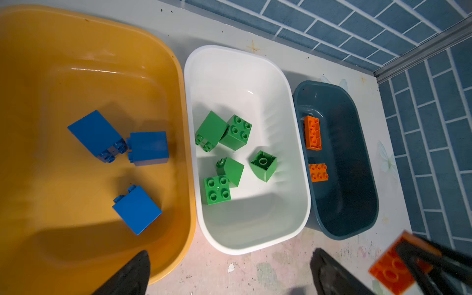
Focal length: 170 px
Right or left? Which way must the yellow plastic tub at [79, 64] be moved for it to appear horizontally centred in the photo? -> Right
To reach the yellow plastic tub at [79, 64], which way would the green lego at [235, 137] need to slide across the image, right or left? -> Left
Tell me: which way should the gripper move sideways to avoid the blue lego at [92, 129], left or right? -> Right
